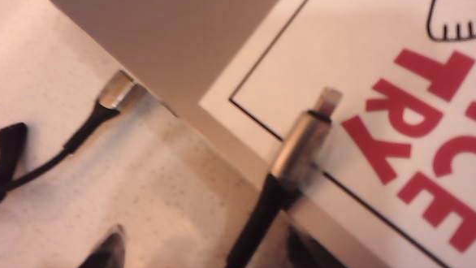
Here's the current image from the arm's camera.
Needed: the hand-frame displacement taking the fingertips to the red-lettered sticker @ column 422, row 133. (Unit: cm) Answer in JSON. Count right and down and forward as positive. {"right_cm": 5.2, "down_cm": -3.0, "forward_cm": 0.7}
